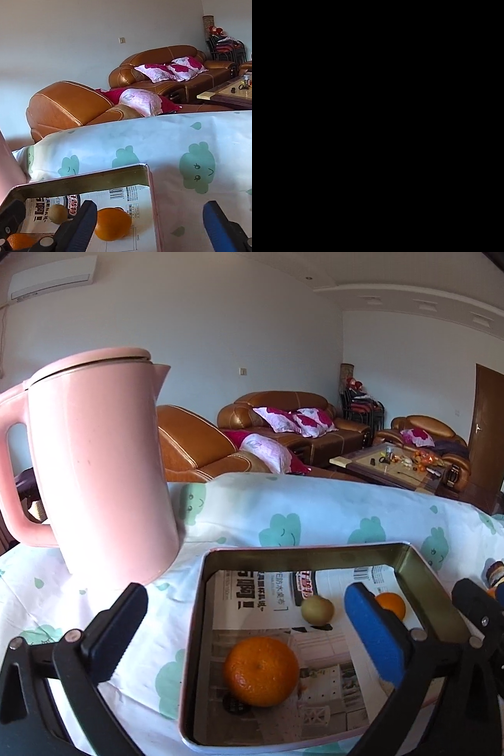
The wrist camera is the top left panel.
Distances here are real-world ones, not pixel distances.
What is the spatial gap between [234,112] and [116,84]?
235.2cm

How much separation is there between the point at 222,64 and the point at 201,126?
3.37 m

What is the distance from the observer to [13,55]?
1808 millimetres

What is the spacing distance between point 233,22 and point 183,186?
4456mm

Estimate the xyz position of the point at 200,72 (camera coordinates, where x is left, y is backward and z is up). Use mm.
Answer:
(-1098, -2663, 832)

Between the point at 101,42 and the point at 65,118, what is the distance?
1755 millimetres

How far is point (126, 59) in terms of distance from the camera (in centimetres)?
272.2

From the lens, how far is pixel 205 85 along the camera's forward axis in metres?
2.35

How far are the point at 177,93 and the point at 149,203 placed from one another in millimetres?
2000

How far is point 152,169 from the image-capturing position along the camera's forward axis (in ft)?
0.77

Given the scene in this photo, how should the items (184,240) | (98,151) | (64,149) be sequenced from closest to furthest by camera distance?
(184,240)
(98,151)
(64,149)

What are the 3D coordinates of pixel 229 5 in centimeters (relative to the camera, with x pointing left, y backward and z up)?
(-211.9, -312.7, 277.7)

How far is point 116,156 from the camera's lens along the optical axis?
25.3 cm

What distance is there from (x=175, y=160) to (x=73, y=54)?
238.1cm

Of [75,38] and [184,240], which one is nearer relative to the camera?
[184,240]

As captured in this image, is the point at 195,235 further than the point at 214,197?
No

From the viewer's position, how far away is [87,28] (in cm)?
230.7

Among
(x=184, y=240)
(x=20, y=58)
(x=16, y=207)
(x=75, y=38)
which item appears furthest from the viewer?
(x=75, y=38)

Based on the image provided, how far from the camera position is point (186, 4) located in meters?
3.31

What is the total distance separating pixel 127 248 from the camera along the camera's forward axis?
0.521ft

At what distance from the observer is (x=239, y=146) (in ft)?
0.65

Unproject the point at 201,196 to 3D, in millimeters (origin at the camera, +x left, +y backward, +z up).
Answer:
(-86, -197, -80)
